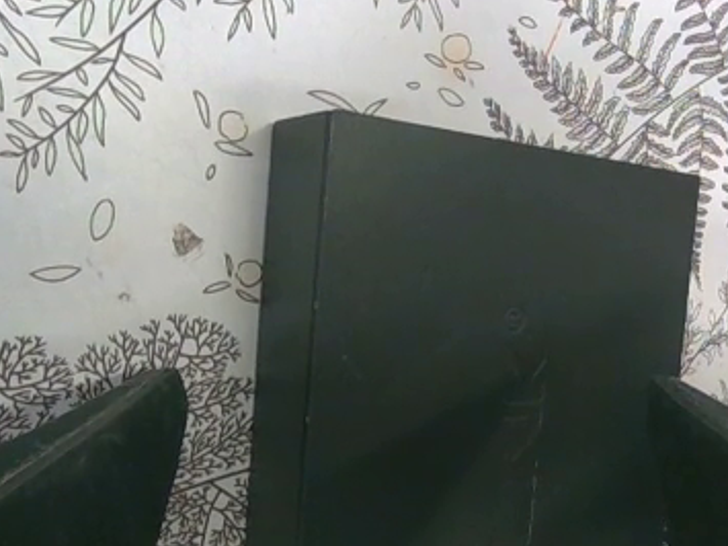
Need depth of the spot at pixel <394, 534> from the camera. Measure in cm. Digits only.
15.2

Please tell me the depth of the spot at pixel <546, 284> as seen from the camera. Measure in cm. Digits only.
16.5

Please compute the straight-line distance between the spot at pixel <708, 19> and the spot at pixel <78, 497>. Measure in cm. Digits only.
20.3

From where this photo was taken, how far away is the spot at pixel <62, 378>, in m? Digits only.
0.145

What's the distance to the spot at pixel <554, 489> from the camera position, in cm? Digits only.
17.1

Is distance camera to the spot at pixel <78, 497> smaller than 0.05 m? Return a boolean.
False

